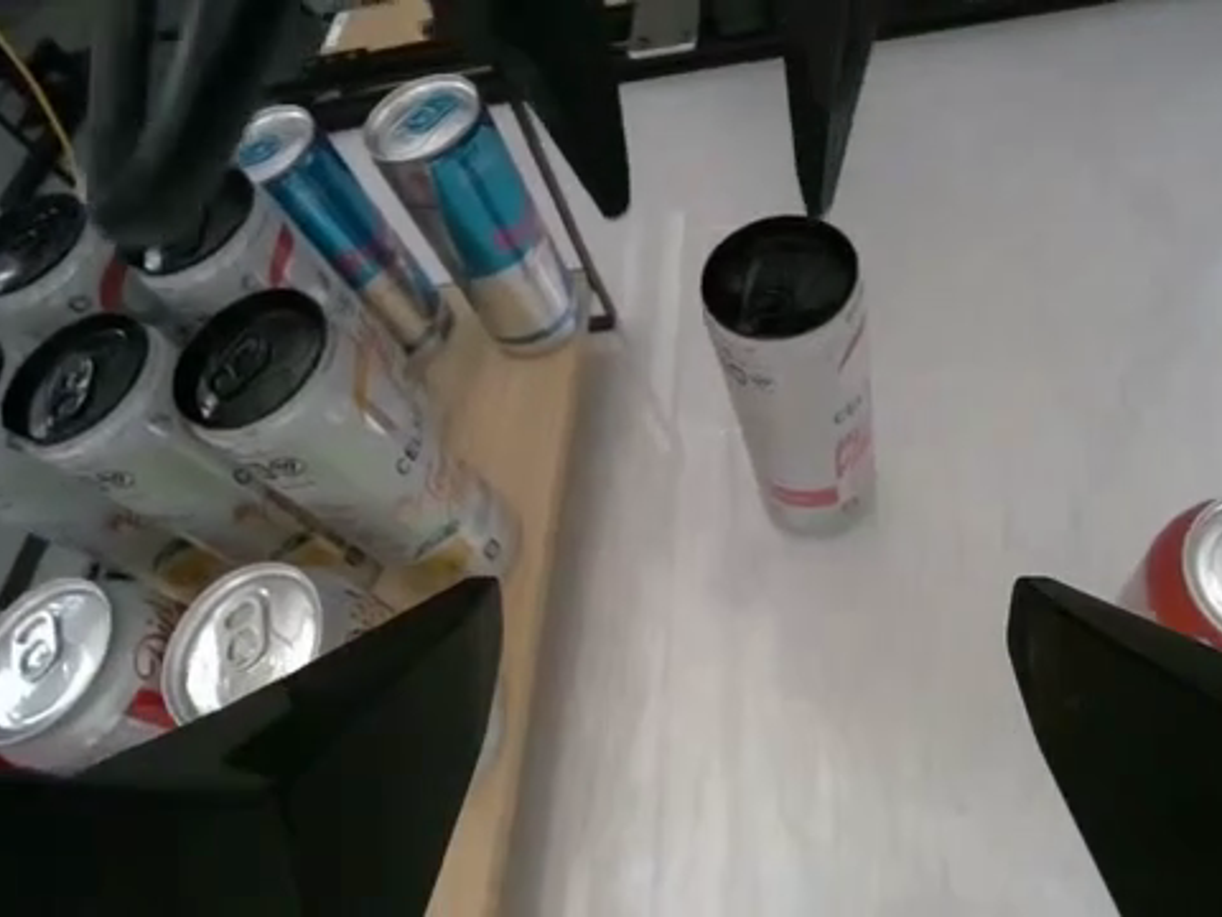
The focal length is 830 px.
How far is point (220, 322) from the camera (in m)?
0.268
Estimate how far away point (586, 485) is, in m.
0.448
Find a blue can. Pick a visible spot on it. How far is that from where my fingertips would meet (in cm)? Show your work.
Where the fingertips would meet: at (751, 611), depth ≈ 11.0 cm
Blue can: at (444, 161), depth ≈ 32.6 cm
Forward = object depth - fingertip depth = 32.6 - 11.0 = 21.6 cm
Right of the fingertips ≈ -10.2 cm
Down from the fingertips ≈ -14.0 cm
Straight-line distance = √(forward² + right² + down²) = √(21.6² + (-10.2)² + (-14.0)²) = 27.7 cm
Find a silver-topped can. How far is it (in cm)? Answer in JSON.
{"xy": [64, 666], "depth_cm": 26.1}
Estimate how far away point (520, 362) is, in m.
0.438
